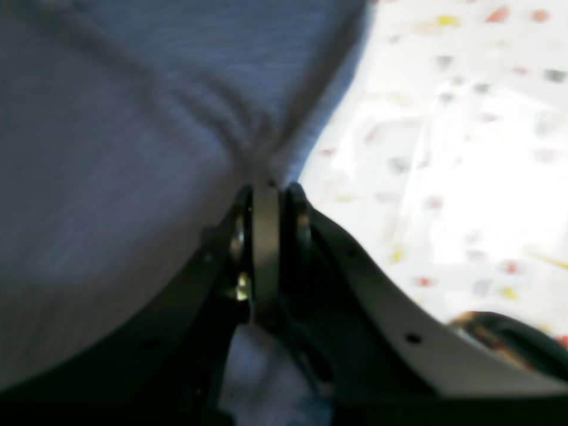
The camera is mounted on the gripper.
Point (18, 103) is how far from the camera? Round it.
~7 inches
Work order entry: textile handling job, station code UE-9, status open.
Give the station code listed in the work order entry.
The station code is UE-9.
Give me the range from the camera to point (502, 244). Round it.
~7 inches
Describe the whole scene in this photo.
A blurry close-up shows dark gripper fingers pressed against a large piece of grey-blue fabric. To the right is a white surface scattered with small spots of red, yellow, pink and grey, with a dark object edged in mixed colours near the lower right corner.
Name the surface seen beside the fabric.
A white surface with small multicoloured spots
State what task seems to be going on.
The gripper seems to be handling a piece of grey-blue fabric, perhaps to fold or move it.
